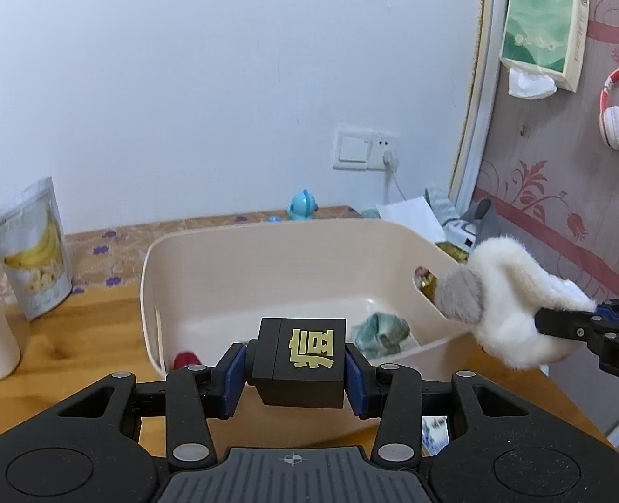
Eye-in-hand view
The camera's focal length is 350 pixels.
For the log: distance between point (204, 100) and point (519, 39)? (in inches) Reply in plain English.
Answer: Roughly 26.2 in in a straight line.
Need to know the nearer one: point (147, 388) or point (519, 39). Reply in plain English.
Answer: Point (147, 388) is closest.
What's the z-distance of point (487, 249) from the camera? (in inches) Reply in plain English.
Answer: It's roughly 7.6 in from the lens.
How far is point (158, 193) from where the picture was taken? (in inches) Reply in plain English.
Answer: Looks like 23.1 in.
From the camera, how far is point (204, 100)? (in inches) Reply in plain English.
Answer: Its depth is about 21.4 in.
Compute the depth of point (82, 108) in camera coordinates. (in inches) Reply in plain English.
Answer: 17.7 in.
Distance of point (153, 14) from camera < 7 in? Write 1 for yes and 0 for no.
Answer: 0
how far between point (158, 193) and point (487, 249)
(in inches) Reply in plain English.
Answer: Around 22.0 in.
